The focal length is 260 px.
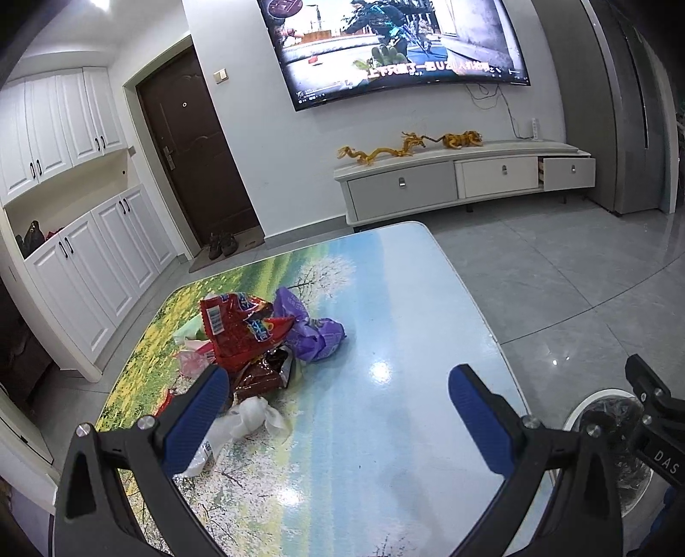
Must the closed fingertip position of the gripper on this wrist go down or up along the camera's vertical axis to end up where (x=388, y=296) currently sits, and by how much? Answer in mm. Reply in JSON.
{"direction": "up", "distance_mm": 25}

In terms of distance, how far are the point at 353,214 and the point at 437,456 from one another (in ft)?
4.267

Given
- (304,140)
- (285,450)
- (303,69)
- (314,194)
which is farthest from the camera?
(314,194)

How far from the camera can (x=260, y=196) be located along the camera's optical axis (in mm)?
1586

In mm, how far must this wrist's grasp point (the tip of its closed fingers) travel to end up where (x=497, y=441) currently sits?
87

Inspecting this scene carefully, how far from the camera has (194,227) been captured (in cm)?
231.7

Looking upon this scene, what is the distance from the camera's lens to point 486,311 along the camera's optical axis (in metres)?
0.812

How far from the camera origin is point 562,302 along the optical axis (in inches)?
27.81

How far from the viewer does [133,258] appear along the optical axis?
65.45 inches

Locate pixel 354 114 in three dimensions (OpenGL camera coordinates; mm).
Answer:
(90, 1000, -1269)

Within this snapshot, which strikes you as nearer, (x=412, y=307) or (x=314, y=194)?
(x=412, y=307)

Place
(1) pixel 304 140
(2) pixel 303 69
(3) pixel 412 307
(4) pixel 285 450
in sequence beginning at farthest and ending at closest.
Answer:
(1) pixel 304 140 → (2) pixel 303 69 → (3) pixel 412 307 → (4) pixel 285 450

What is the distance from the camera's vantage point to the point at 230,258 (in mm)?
1914

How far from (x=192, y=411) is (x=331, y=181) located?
1608 millimetres

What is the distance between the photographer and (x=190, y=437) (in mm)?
67

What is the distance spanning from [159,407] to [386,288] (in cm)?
34.4

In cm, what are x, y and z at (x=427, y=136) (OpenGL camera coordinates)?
(52.9, 91.6, -132.5)

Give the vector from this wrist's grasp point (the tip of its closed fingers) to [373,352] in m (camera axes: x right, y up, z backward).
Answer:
(0.035, -0.029, -0.126)

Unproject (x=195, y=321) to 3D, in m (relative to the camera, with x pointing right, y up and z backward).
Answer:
(-0.198, -0.046, -0.324)

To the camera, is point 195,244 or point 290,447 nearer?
point 290,447

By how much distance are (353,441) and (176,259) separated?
2.628 metres

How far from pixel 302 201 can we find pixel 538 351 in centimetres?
150.0

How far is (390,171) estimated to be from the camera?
121.0 centimetres

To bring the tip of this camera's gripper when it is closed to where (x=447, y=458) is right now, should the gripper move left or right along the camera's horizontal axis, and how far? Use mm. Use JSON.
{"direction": "right", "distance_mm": 79}

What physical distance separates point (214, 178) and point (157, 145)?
763 millimetres

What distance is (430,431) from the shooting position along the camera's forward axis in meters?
0.174

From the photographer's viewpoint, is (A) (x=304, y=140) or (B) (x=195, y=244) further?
(B) (x=195, y=244)
